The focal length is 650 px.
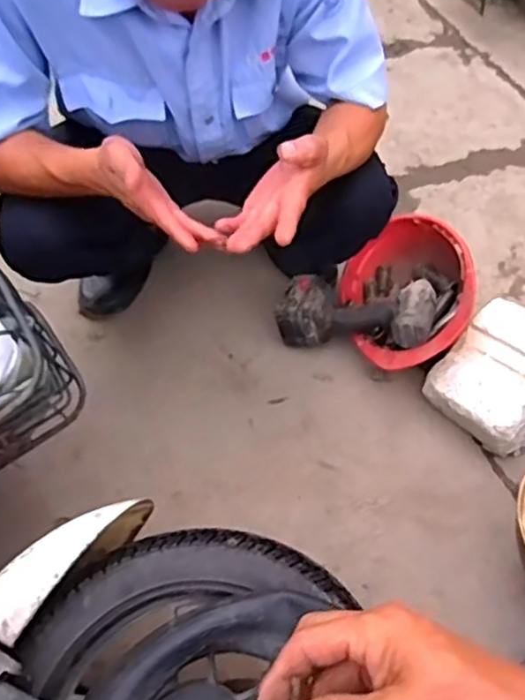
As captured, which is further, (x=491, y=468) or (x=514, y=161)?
(x=514, y=161)

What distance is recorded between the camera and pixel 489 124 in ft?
4.78

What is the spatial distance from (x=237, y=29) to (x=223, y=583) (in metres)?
0.59

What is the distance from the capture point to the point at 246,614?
54.7cm

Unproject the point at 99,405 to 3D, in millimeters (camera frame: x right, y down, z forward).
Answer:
(-233, 85, 1008)

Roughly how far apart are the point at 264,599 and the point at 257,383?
20.16 inches

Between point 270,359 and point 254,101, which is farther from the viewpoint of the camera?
point 270,359

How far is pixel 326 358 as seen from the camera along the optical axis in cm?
105.1

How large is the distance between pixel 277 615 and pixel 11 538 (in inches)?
18.20

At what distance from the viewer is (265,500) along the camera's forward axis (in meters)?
0.91

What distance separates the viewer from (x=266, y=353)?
1.06 meters

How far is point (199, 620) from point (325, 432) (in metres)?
0.46

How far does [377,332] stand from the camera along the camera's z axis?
3.370 ft

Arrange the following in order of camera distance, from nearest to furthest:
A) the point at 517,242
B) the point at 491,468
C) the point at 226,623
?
the point at 226,623, the point at 491,468, the point at 517,242

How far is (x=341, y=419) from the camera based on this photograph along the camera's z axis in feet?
3.22

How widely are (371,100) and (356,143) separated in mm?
81

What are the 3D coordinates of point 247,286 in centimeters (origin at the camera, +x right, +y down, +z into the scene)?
(-1.8, -10.7, 113.9)

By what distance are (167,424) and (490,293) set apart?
623mm

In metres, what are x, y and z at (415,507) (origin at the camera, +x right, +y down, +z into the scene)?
(0.215, 0.218, 0.875)

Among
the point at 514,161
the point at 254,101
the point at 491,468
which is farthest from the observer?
the point at 514,161

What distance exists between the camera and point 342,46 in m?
0.78

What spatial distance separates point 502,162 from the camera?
138.5cm

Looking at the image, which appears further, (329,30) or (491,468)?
(491,468)
